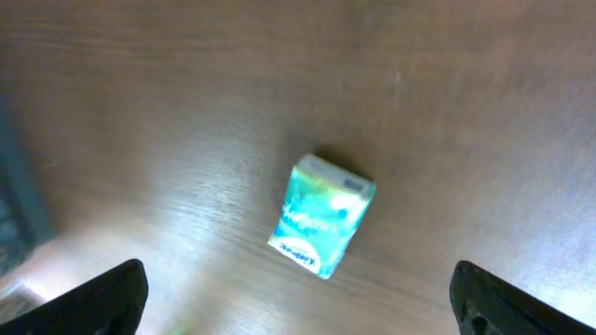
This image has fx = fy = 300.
### How wide must the gripper open to fit around the green packet at pixel (330, 194)? A rough figure will do.
The green packet at pixel (330, 194) is approximately 0.05 m in width.

### Tell me the distance from the viewpoint to the green packet at pixel (330, 194). A rough figure will do.
In camera coordinates, the green packet at pixel (330, 194) has a depth of 0.18 m.

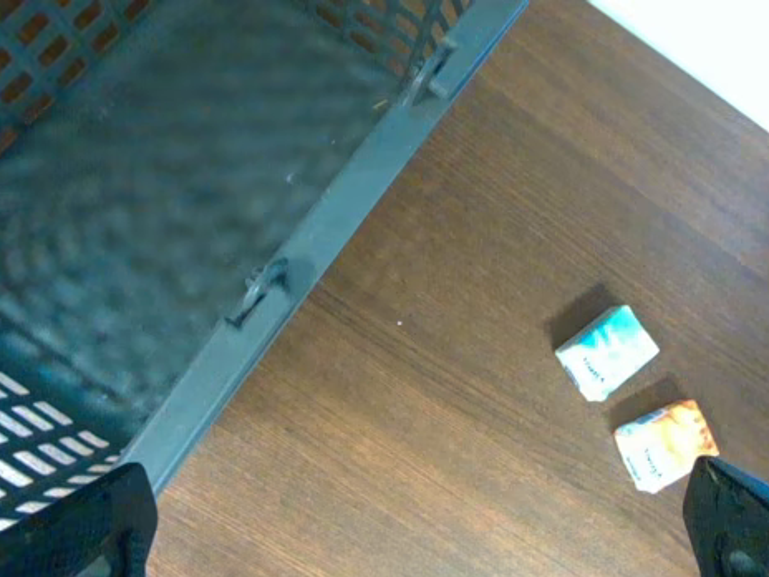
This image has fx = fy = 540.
### Tell me the distance from the viewpoint to the green packet at pixel (612, 347). A rough figure will do.
In camera coordinates, the green packet at pixel (612, 347) has a depth of 0.46 m.

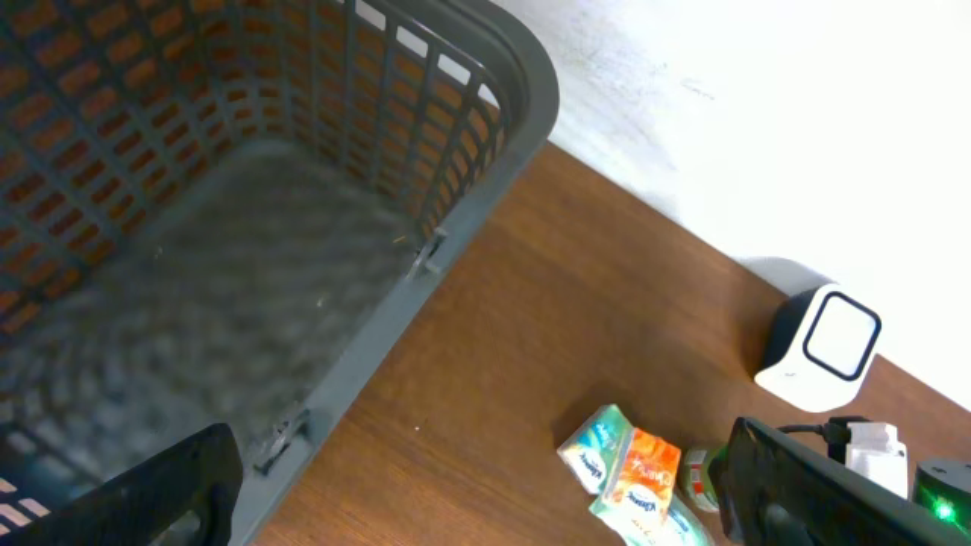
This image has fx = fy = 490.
### Tell me the distance from the viewpoint to the grey slatted plastic basket at pixel (267, 150). A rough figure will do.
In camera coordinates, the grey slatted plastic basket at pixel (267, 150) has a depth of 0.50 m.

